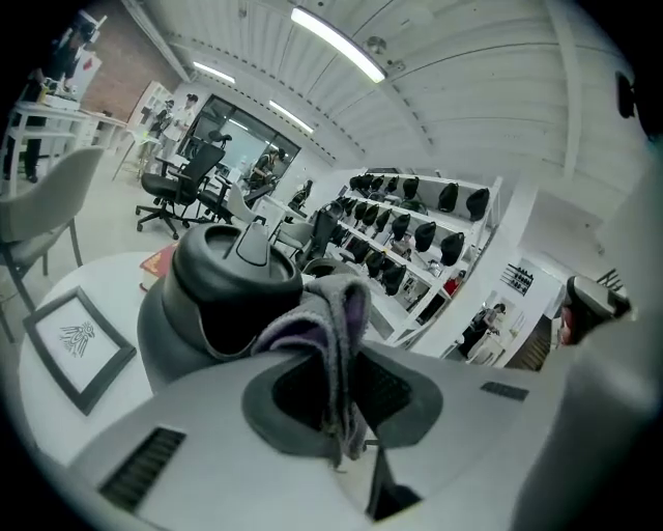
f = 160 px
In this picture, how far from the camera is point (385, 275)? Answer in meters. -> 1.203 m
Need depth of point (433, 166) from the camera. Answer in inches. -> 81.3 in
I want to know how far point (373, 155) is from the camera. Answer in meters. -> 3.257 m
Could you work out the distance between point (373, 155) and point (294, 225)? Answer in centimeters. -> 292.1 cm
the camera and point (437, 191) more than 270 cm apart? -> No
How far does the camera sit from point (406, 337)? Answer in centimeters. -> 122.1 cm
